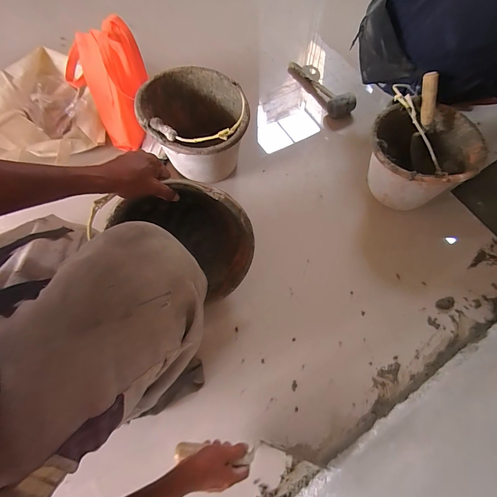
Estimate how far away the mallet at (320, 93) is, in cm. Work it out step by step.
Edge pixels: (287, 69), (352, 112)
Physical span ≈ 27.7 cm
Span in the image = √((352 − 287)² + (112 − 69)²) = 78 px
Focal length ≈ 300 px
Depth = focal length × physical span / span in the image = 300 × 27.7 / 78 = 106.5 cm
